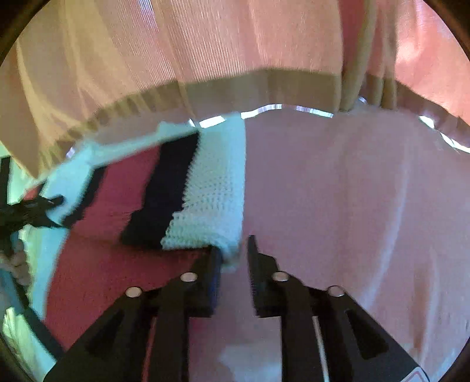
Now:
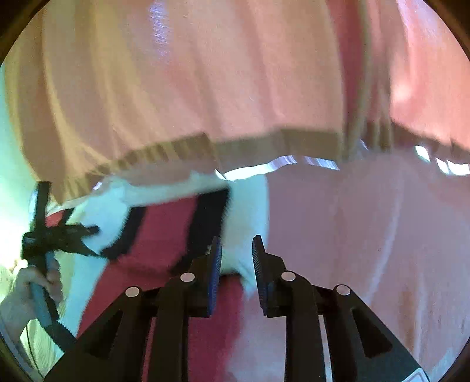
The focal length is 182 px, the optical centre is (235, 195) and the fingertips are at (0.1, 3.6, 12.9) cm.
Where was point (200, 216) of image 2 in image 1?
[162, 171]
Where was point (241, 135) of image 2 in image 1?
[217, 76]
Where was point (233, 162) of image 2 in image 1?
[208, 109]
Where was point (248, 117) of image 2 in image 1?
[225, 55]
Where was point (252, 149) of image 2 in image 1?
[230, 92]
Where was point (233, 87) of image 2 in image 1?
[206, 20]
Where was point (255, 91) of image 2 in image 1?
[233, 25]
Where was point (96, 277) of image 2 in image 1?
[56, 250]
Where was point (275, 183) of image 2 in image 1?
[256, 128]
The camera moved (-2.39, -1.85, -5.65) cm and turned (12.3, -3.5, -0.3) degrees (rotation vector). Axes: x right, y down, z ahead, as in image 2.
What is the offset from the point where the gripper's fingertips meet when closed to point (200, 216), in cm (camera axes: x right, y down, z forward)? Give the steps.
Same point in image 1: (162, 171)
Lens distortion: too large to triangulate
Depth ~ 27.0 cm
Right of the camera = (x - centre x) * depth / focal length = (200 - 235) * 27.0 / 182 = -5.2 cm
Down from the camera = (y - centre y) * depth / focal length = (216 - 195) * 27.0 / 182 = 3.1 cm
Offset = (right, down, depth) - fingertips = (-5.2, 3.1, 27.0) - (0.1, 3.6, 12.9) = (-5.3, -0.5, 14.1) cm
Between the fingers? no
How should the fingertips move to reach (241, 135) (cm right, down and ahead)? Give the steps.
Same point in image 1: (217, 76)
Lens distortion: too large to triangulate
Depth ~ 33.3 cm
Right of the camera ~ 1.2 cm
Down from the camera ~ -11.5 cm
Offset = (right, down, depth) - fingertips = (1.2, -11.5, 33.3) - (0.1, 3.6, 12.9) = (1.1, -15.1, 20.4) cm
Between the fingers? no
